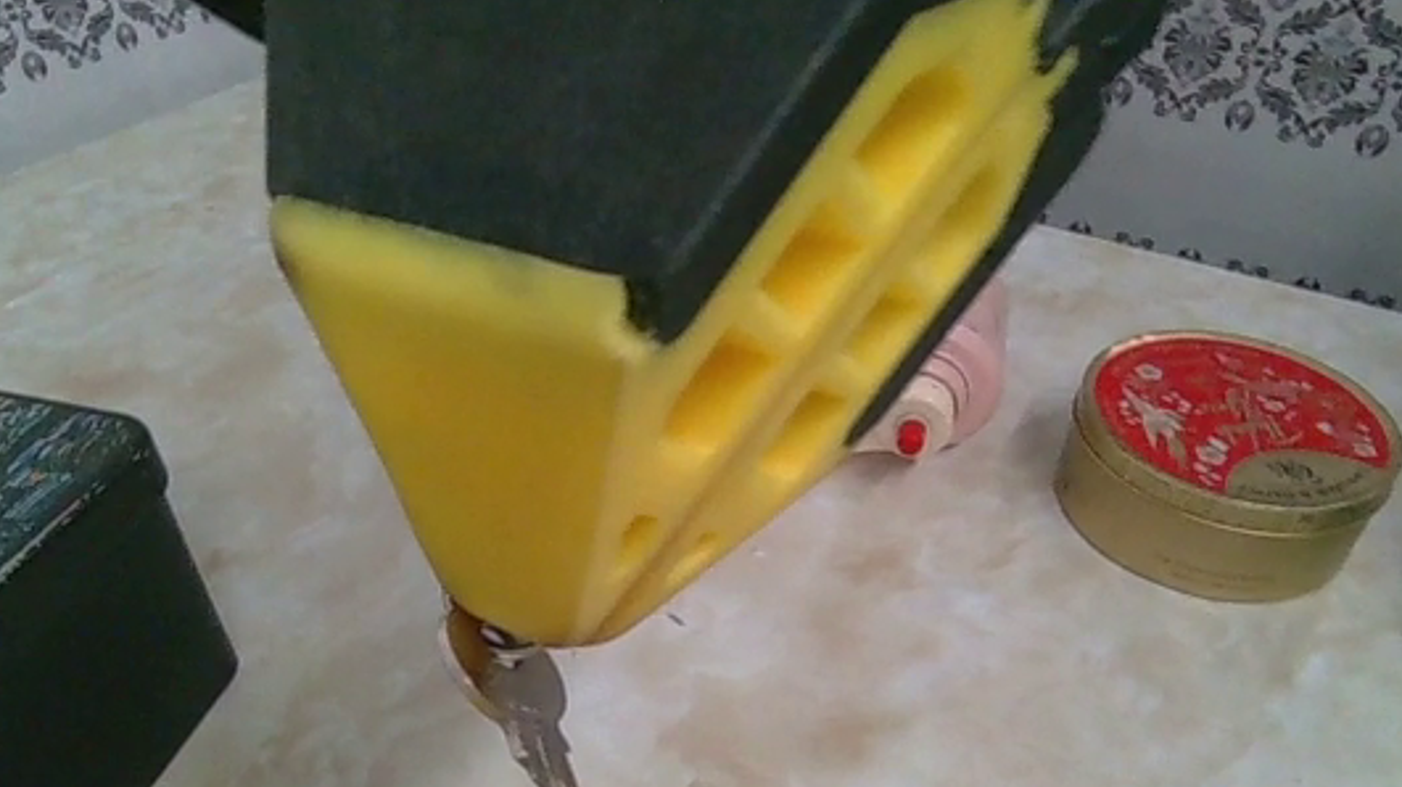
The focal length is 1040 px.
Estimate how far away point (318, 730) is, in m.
0.291
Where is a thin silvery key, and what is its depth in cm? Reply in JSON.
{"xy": [508, 677], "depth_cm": 9.5}
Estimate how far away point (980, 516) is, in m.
0.356
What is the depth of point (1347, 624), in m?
0.318
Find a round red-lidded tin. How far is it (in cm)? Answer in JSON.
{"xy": [1231, 466], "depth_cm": 31.5}
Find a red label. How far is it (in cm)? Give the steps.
Location: (1202, 405)
Opposite edges: (1104, 415), (1376, 415)
Apparent size = 1376 - 1104 = 272 px
Actual size: about 8.9 cm
Distance = focal length * actual size / apparent size = 1040 * 8.9 / 272 = 34.0 cm
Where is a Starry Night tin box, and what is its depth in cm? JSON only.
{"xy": [46, 650], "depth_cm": 22.9}
